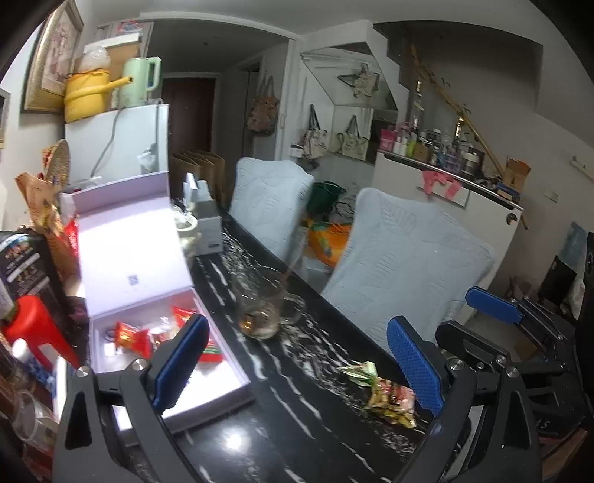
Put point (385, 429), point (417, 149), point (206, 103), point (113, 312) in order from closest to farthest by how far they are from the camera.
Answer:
point (385, 429) < point (113, 312) < point (417, 149) < point (206, 103)

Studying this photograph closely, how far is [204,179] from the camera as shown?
3.507ft

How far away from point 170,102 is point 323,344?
3.945 metres

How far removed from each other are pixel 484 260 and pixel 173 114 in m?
4.038

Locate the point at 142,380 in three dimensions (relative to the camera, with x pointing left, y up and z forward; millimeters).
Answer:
(55, -47, 59)

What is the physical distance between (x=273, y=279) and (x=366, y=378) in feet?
0.732

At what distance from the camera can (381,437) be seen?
231mm

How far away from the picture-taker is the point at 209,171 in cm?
105.6

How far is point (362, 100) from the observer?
7.016 ft

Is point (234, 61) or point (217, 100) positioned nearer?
point (234, 61)

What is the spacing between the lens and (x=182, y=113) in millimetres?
2860

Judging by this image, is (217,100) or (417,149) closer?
(417,149)

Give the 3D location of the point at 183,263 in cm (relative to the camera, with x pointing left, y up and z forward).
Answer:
(21.6, -2.4, 40.0)

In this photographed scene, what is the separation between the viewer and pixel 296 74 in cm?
159.2

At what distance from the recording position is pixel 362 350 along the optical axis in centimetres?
38.2

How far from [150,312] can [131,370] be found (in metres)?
0.364

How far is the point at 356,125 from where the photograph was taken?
2.265 m
